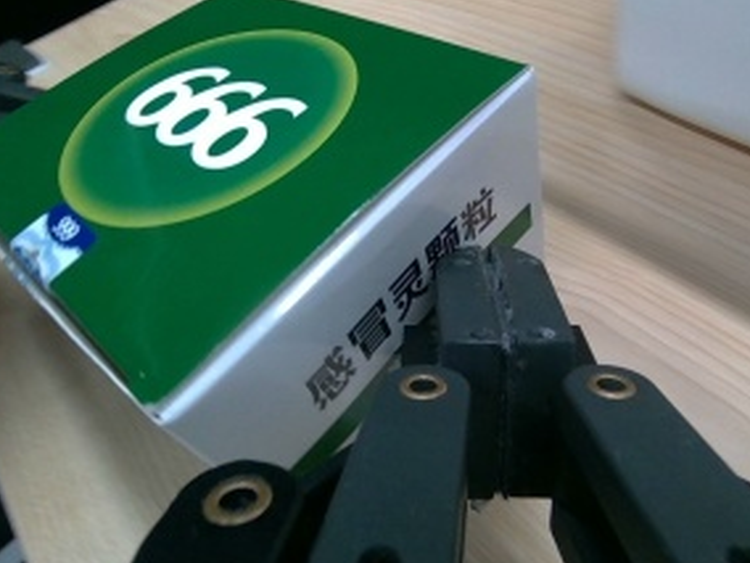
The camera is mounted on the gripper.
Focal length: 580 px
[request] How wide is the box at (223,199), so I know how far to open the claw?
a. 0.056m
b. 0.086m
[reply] b.
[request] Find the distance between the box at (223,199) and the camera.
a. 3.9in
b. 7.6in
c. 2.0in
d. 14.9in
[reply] a.
